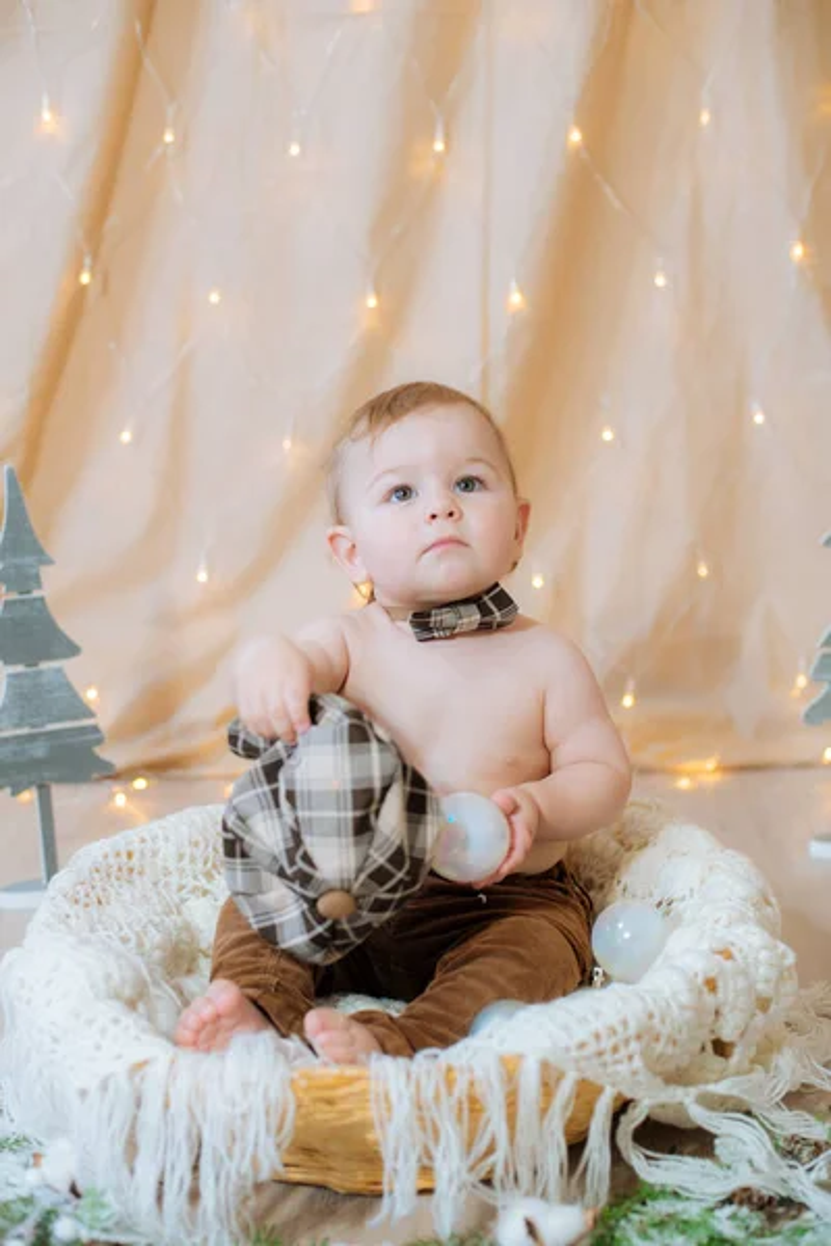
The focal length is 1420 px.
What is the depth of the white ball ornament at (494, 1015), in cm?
104.9
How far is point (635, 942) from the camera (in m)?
1.142
